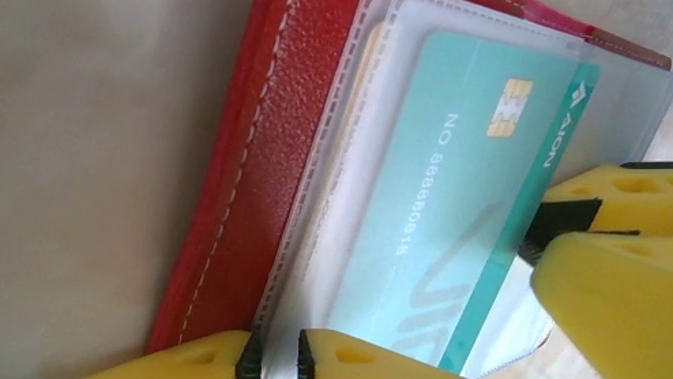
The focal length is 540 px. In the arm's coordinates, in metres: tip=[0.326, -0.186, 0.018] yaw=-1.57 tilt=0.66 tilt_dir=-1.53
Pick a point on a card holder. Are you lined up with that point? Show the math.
Card holder: at (279, 112)
Spot straight below the gripper: (274, 352)
Gap right in the picture: about -0.002 m
Gap up in the picture: about 0.045 m
Picture right, in the arm's axes = (cos(yaw), sin(yaw)) = (cos(-1.57), sin(-1.57)) = (0.001, -1.000)
Picture up, in the arm's axes = (-sin(yaw), cos(yaw)) = (1.000, 0.001)
Move = gap right * picture right + gap up * picture up = -0.002 * (0.001, -1.000) + 0.045 * (1.000, 0.001) = (0.045, 0.002) m
New position = tip + move = (0.326, -0.186) + (0.045, 0.002) = (0.371, -0.184) m
Distance to move = sqrt(0.045^2 + 0.002^2) = 0.045 m
Lined up (within 0.02 m)? 0.045 >= 0.02, so no
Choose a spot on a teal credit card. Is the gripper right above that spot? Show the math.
Teal credit card: at (457, 195)
Spot straight below the gripper: (274, 352)
Gap right in the picture: about 0.040 m
Gap up in the picture: about 0.020 m
Picture right, in the arm's axes = (cos(yaw), sin(yaw)) = (cos(-1.57), sin(-1.57)) = (0.001, -1.000)
Picture up, in the arm's axes = (-sin(yaw), cos(yaw)) = (1.000, 0.001)
Move = gap right * picture right + gap up * picture up = 0.040 * (0.001, -1.000) + 0.020 * (1.000, 0.001) = (0.020, -0.040) m
New position = tip + move = (0.326, -0.186) + (0.020, -0.040) = (0.346, -0.226) m
Distance to move = sqrt(0.020^2 + (-0.040)^2) = 0.045 m
Lined up (within 0.02 m)? 0.045 >= 0.02, so no
